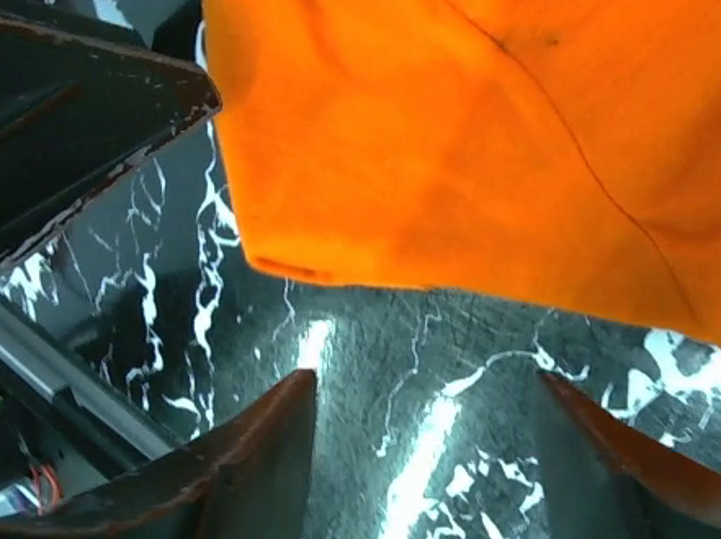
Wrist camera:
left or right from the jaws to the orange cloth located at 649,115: Right
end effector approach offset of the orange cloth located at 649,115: 0.03 m
